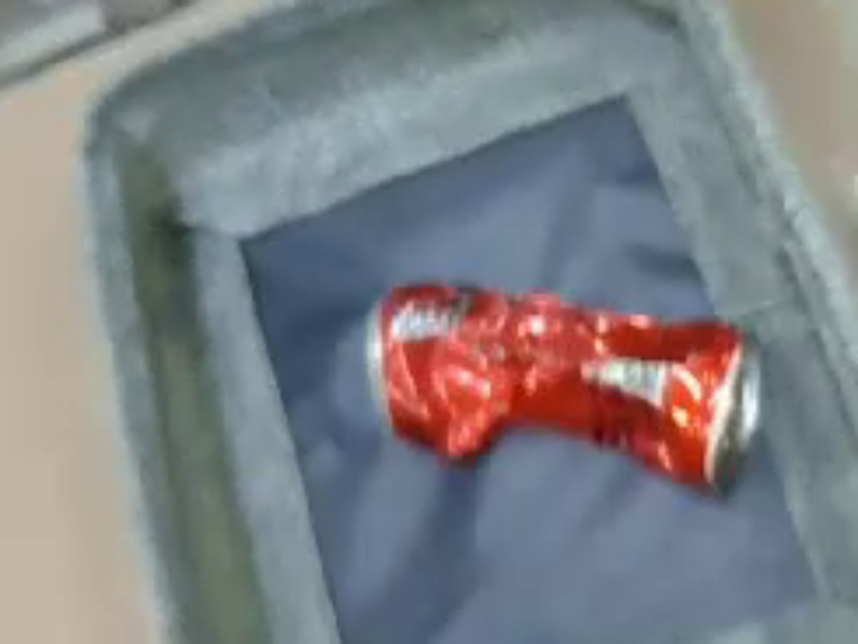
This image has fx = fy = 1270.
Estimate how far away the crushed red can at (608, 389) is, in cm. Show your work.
Real span ≈ 12.3 cm
Endpoints: (373, 360), (755, 408)
Span in the image = √((755 - 373)² + (408 - 360)²) = 385 px
Distance from the camera = focal length × real span / span in the image = 1270 × 12.3 / 385 = 40.6 cm
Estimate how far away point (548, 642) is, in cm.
41.3
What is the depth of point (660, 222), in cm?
44.8
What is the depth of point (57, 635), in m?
0.456
